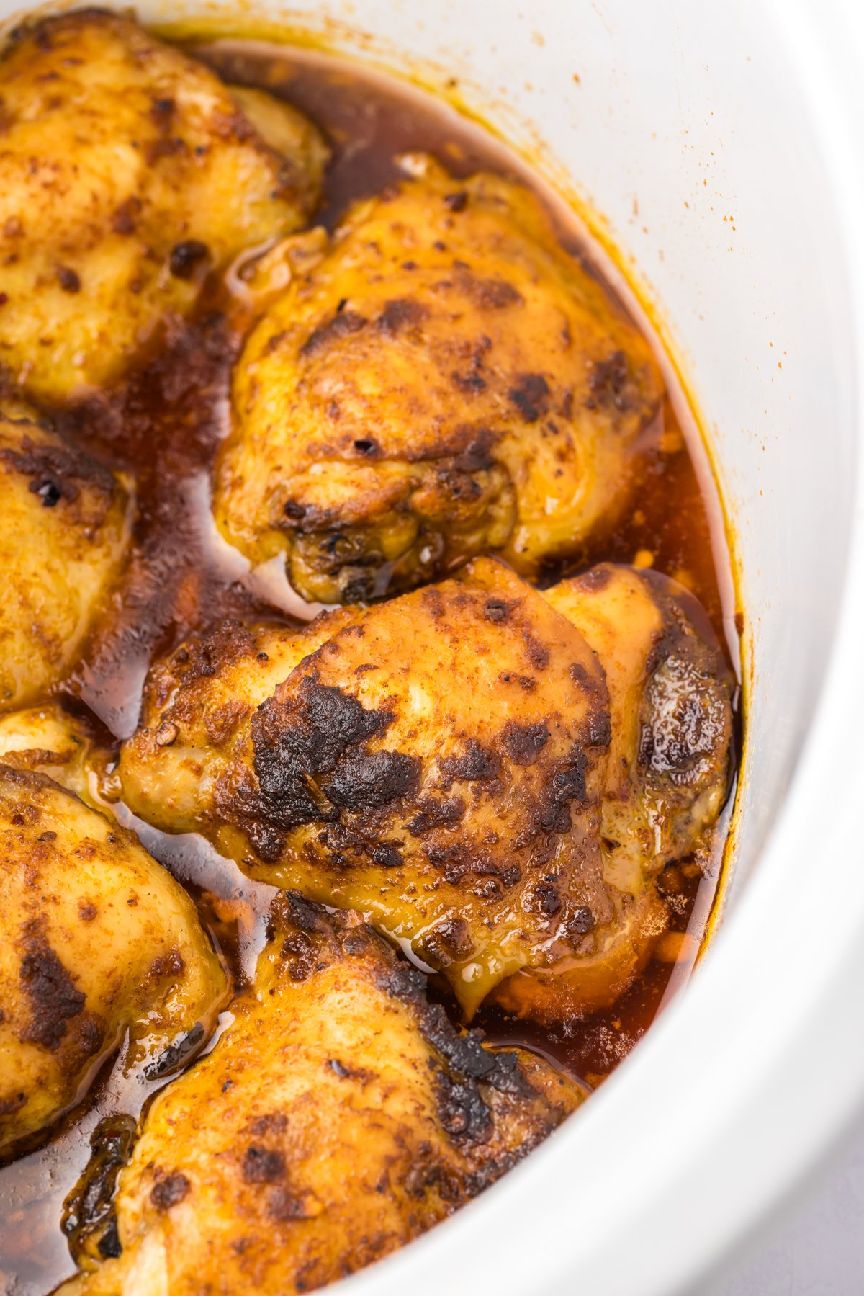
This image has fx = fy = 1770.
1. Quick one: depth of the chicken piece in sauce at (451, 771)?
Roughly 35 cm.
2. Quick check: how far is the chicken piece in sauce at (451, 771) from point (47, 661)?
Roughly 10 cm.
3. distance from point (462, 1087) to point (351, 635)?
Roughly 9 cm.
4. Of point (156, 182) and point (462, 1087), which has the smaller depth?
Point (462, 1087).
5. Depth estimate for point (47, 661), please.
Roughly 39 cm.
6. Let me know the depth of point (351, 635).
Roughly 36 cm.
